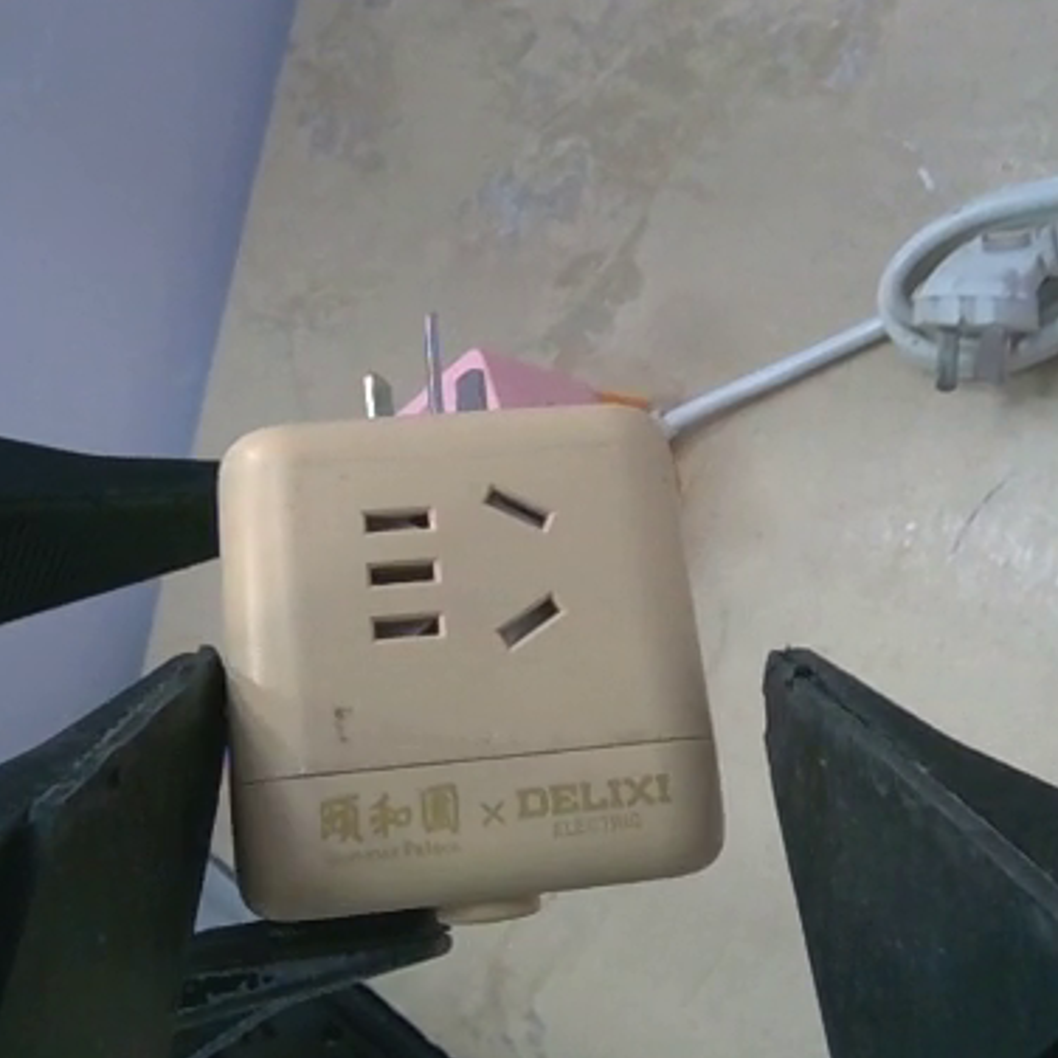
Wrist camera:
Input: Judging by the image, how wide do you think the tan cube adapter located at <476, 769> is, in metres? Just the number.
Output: 0.053
